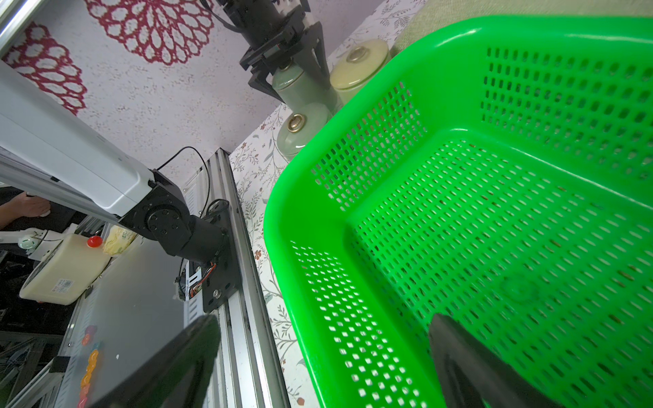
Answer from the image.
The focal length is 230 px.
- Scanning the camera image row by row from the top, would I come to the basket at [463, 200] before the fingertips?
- yes
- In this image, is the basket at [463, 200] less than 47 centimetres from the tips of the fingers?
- yes
